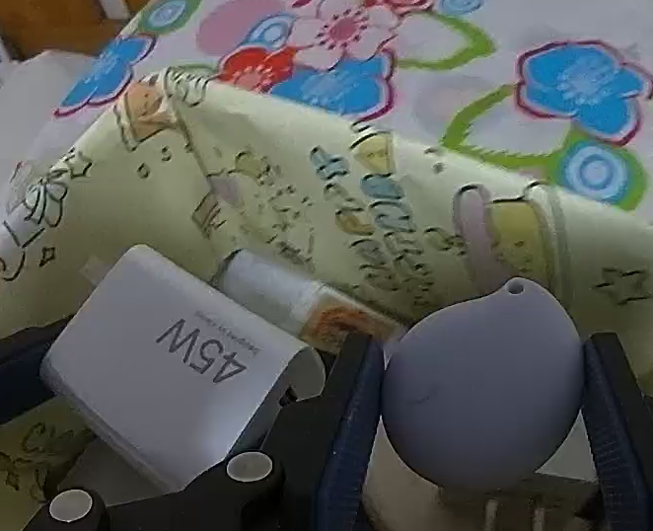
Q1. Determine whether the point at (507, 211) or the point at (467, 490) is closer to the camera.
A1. The point at (467, 490)

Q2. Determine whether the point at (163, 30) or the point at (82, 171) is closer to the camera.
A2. The point at (82, 171)

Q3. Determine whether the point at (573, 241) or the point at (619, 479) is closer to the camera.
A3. The point at (619, 479)

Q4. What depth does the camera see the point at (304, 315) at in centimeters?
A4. 20.8 centimeters

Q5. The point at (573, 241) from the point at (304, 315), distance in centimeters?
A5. 10.1 centimeters

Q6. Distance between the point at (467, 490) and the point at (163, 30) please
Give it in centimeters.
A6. 36.9 centimeters

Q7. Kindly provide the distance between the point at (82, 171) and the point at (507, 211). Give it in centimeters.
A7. 12.9 centimeters

